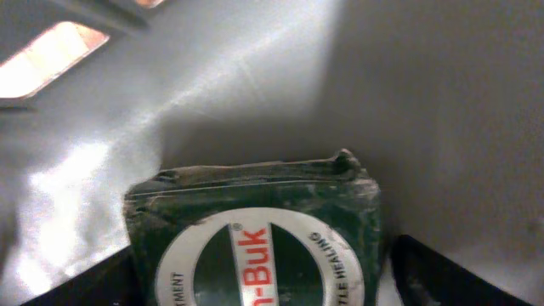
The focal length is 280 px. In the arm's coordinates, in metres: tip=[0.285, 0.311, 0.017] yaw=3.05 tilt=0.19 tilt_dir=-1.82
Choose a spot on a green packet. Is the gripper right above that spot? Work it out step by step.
Green packet: at (253, 234)
Where the gripper would land: (271, 251)
Offset right in the picture: about -0.005 m
Offset up in the picture: about 0.018 m
Picture right, in the arm's axes = (cos(yaw), sin(yaw)) = (cos(3.05), sin(3.05)) = (-0.996, 0.091)
Picture up, in the arm's axes = (-sin(yaw), cos(yaw)) = (-0.091, -0.996)
Move = offset right * picture right + offset up * picture up = -0.005 * (-0.996, 0.091) + 0.018 * (-0.091, -0.996) = (0.003, -0.018) m
Target = tip + move = (0.285, 0.311) + (0.003, -0.018) = (0.288, 0.293) m
Distance to move = sqrt(0.003^2 + (-0.018)^2) = 0.018 m
Lined up (within 0.02 m)? 0.018 < 0.02, so yes
